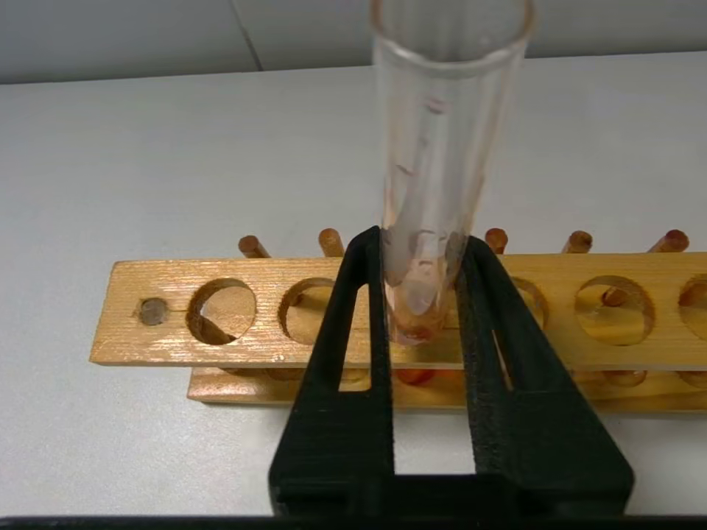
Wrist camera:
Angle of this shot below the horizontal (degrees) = 63
